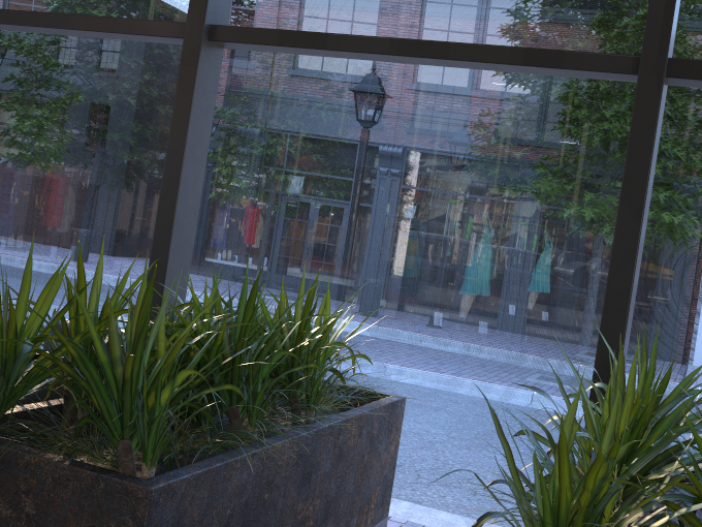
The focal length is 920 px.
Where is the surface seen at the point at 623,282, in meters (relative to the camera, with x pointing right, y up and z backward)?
(1.05, -0.07, -3.49)

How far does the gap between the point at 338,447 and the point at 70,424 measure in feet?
3.00

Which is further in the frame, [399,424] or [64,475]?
[399,424]

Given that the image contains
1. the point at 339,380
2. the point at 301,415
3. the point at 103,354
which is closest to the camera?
the point at 103,354

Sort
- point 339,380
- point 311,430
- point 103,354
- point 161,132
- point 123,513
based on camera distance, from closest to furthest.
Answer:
point 123,513 → point 103,354 → point 311,430 → point 339,380 → point 161,132

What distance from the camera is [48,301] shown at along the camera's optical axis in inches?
98.5

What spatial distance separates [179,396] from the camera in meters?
2.56

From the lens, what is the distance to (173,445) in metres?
2.65

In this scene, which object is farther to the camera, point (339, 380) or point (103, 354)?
point (339, 380)

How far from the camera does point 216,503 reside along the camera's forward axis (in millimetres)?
2418

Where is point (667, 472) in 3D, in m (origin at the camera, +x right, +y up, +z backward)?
(0.85, -0.56, -2.44)

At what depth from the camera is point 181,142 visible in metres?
4.25

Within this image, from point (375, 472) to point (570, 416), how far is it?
169 centimetres

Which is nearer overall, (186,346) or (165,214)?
(186,346)

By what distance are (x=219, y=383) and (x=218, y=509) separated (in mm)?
379

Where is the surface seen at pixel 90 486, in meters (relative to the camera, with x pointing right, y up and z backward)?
(-0.61, -0.52, -2.18)

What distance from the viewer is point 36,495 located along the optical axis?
2238 mm

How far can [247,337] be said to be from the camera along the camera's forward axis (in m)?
2.73

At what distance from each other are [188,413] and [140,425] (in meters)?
0.73

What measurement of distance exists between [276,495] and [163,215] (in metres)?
1.88

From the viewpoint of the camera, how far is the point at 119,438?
226 cm

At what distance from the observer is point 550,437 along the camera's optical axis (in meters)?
2.03

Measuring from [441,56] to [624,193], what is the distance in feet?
3.18
